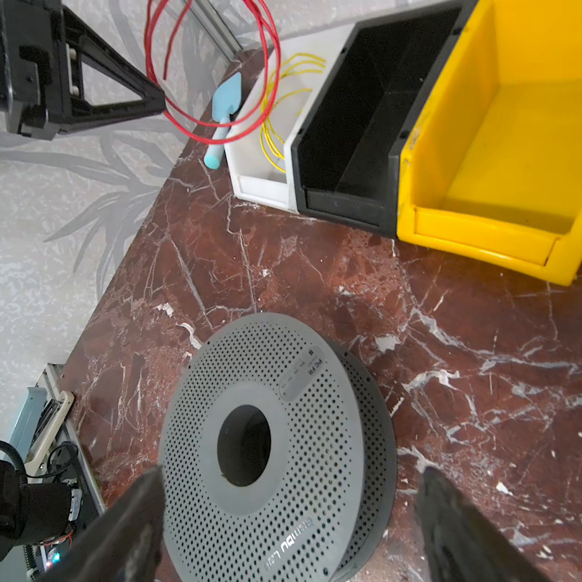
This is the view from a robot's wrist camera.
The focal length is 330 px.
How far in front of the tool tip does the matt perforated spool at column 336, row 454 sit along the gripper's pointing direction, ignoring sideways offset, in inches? 3.3
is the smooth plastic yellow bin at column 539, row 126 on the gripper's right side Yes
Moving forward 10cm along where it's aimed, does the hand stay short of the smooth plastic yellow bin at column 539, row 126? Yes
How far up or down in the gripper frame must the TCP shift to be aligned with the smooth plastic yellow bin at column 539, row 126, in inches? up 3.2
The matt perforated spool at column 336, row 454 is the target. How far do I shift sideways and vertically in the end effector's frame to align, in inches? right 1.3 and down 3.7
